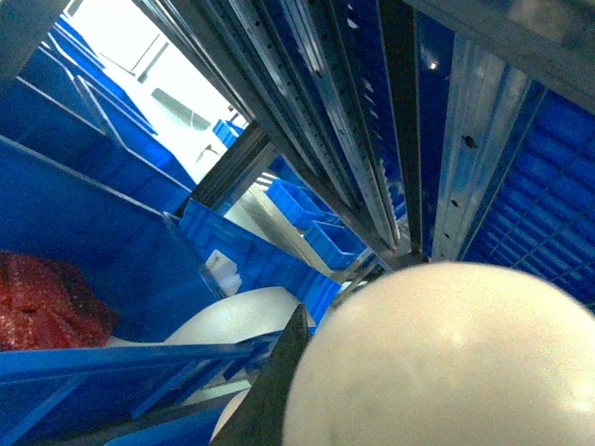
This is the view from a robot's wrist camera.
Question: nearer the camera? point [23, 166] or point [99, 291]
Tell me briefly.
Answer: Point [23, 166] sits closer.

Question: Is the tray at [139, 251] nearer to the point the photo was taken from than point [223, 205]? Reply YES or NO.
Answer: YES

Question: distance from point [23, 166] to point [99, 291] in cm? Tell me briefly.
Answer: 25.7 cm or so.

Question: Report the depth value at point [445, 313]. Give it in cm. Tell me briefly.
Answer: I'd say 6.3 cm.

